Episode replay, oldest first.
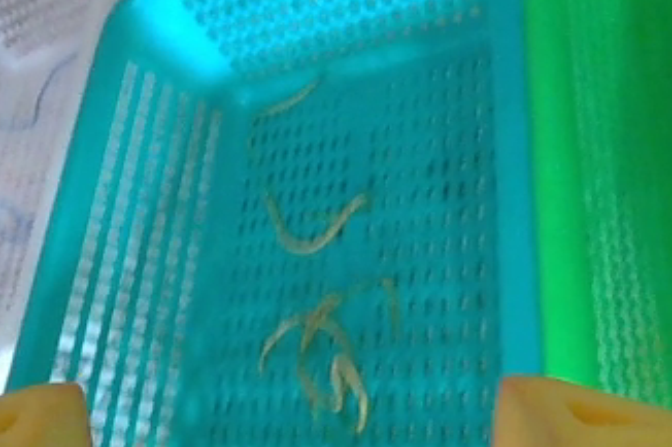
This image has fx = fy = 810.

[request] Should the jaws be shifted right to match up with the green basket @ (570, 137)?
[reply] yes
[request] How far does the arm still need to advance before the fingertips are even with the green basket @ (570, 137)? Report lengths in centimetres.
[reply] 20.0 centimetres
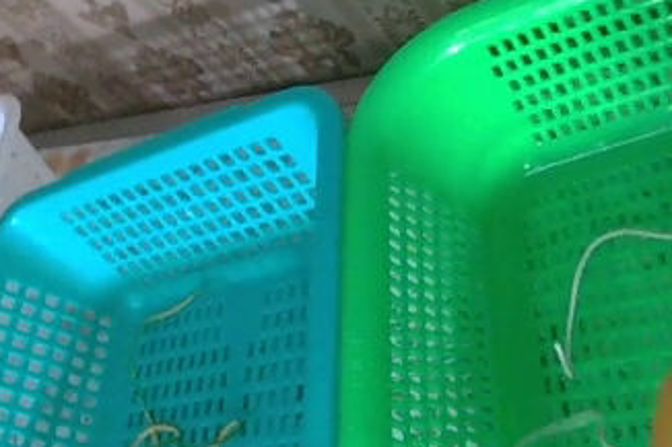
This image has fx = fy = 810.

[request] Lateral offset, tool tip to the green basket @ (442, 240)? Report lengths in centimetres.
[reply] right 7.6 centimetres
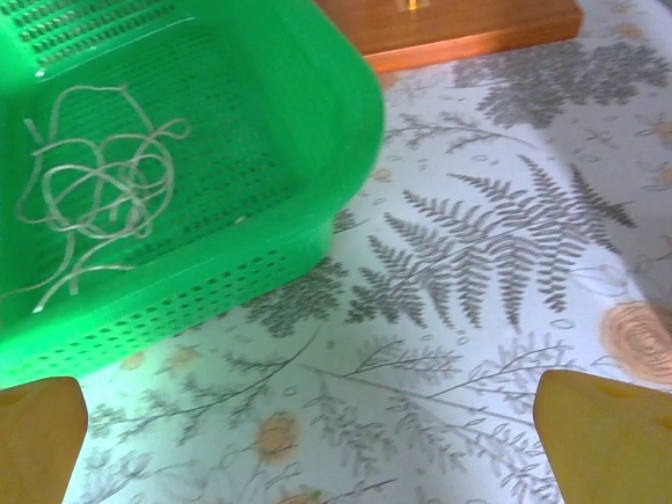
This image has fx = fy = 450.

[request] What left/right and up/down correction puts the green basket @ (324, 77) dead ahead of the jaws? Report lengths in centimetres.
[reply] right 0.9 centimetres, up 4.6 centimetres
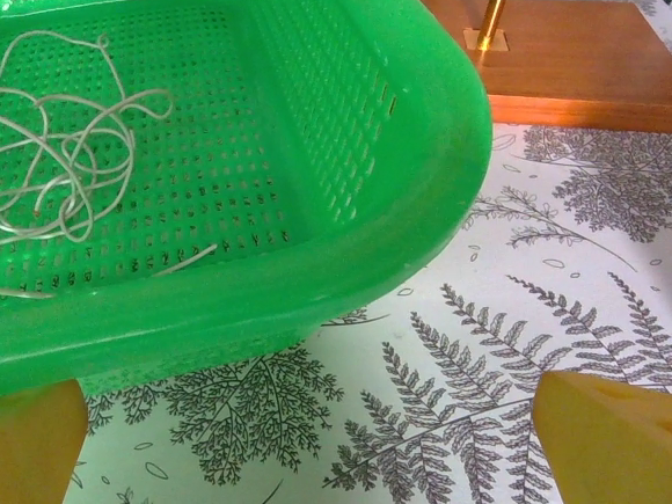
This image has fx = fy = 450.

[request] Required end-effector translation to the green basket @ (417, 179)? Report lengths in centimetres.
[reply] right 2.3 centimetres, up 4.0 centimetres, forward 2.3 centimetres
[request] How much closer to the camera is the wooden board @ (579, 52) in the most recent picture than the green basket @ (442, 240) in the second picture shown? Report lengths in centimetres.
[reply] 10.9 centimetres
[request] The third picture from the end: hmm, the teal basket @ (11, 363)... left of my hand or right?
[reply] left
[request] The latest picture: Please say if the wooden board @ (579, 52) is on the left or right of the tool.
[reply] right
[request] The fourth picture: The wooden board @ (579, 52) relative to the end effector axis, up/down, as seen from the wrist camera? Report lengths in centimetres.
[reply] up 5.2 centimetres
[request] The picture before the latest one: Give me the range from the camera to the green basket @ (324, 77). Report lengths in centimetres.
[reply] 20.7 centimetres
